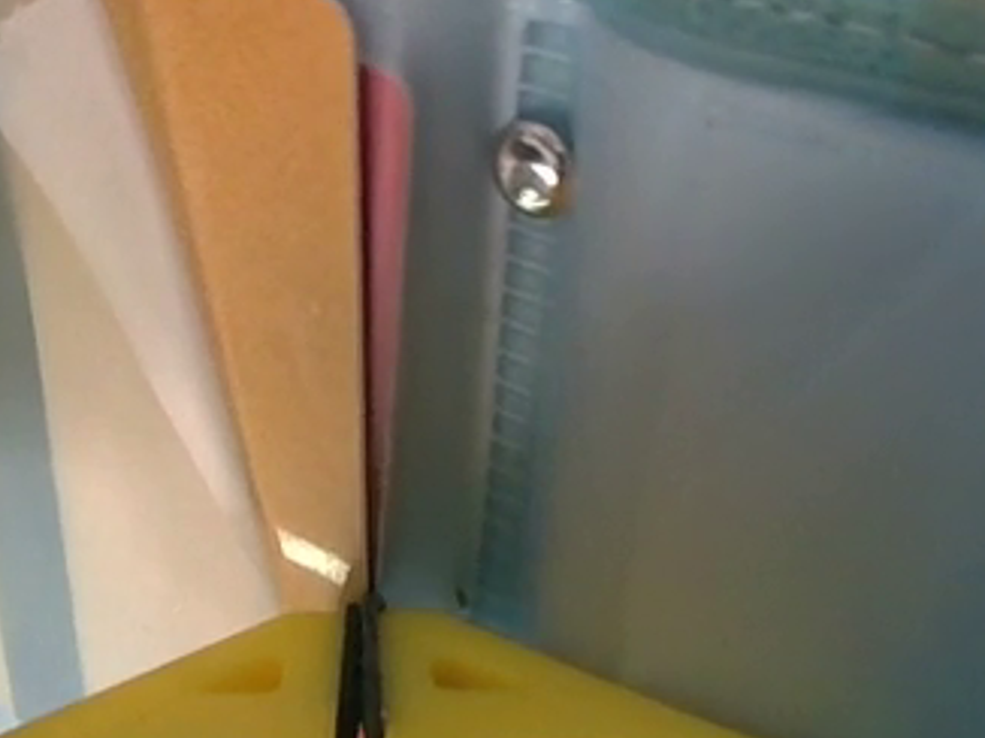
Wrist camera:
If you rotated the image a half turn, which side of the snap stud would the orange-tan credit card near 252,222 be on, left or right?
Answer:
right
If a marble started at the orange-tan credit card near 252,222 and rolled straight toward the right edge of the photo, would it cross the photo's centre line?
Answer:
yes
